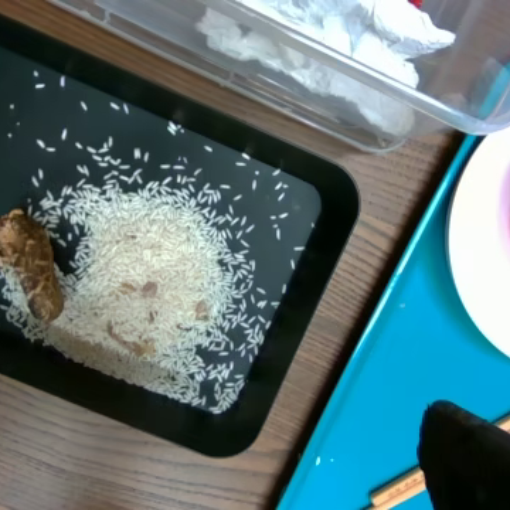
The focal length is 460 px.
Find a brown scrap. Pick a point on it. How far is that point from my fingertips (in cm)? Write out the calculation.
Where the fingertips would meet: at (197, 419), depth ≈ 9.5 cm
Brown scrap: at (17, 235), depth ≈ 26.9 cm
Forward = object depth - fingertip depth = 26.9 - 9.5 = 17.4 cm
Right of the fingertips ≈ -10.7 cm
Down from the fingertips ≈ -4.6 cm
Straight-line distance = √(forward² + right² + down²) = √(17.4² + (-10.7)² + (-4.6)²) = 20.9 cm
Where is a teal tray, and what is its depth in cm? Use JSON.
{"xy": [425, 360], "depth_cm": 30.9}
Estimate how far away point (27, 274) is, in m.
0.266
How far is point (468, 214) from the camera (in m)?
0.287
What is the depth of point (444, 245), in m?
0.301
